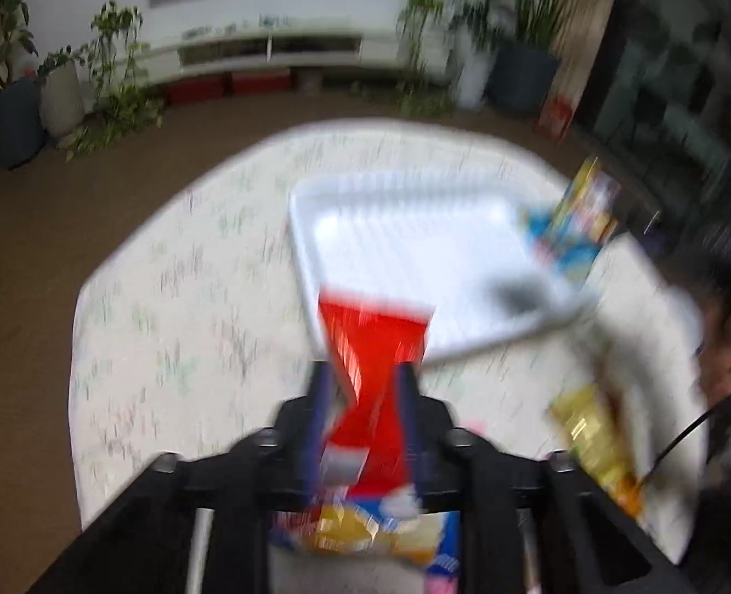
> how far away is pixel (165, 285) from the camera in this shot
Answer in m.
0.264 m
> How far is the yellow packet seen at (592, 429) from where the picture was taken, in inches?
8.2 in
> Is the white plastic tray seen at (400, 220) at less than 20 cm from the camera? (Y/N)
N
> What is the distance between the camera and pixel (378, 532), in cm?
15.4 cm
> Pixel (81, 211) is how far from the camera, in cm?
93.5 cm
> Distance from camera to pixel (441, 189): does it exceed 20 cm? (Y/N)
Y
